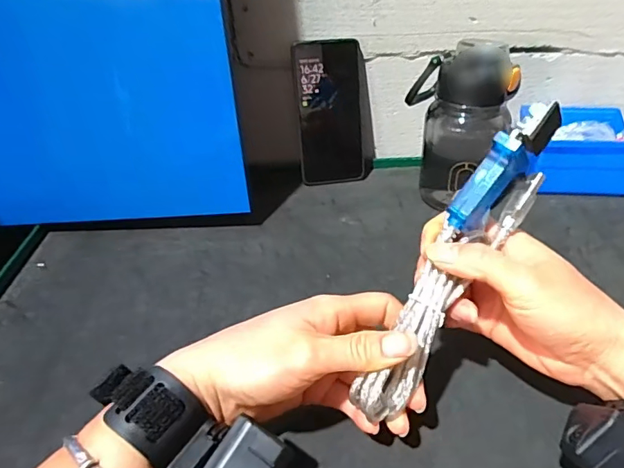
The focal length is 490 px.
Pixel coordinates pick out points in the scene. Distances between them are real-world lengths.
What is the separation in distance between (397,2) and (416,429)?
1.447 feet

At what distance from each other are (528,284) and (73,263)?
41.1 centimetres

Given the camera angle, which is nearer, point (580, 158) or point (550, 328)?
point (550, 328)

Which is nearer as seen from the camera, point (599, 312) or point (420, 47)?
point (599, 312)

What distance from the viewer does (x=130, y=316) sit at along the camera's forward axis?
0.422 metres

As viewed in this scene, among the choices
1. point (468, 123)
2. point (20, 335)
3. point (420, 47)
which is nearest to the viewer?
point (20, 335)

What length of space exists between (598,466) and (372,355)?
0.121 m

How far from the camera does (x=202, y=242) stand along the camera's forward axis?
50.7 cm

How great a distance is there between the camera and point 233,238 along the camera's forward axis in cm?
51.2

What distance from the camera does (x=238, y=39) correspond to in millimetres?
550

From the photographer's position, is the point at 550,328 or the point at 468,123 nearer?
the point at 550,328

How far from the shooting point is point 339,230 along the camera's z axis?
1.693 feet

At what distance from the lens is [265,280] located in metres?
0.452

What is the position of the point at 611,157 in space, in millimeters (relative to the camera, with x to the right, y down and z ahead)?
(328, -84, 517)

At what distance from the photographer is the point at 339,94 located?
2.656 feet

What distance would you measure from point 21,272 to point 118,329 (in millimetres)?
129

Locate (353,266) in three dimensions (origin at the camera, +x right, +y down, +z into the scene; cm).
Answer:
(4.0, 3.1, 46.5)

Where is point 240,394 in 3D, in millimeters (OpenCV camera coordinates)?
(-37, 84, 257)

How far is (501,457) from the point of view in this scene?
29.2cm

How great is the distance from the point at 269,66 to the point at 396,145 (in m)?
0.184

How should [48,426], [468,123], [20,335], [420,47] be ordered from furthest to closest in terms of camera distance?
[420,47]
[468,123]
[20,335]
[48,426]

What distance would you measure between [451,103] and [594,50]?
0.228 m

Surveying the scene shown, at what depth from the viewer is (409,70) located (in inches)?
22.53
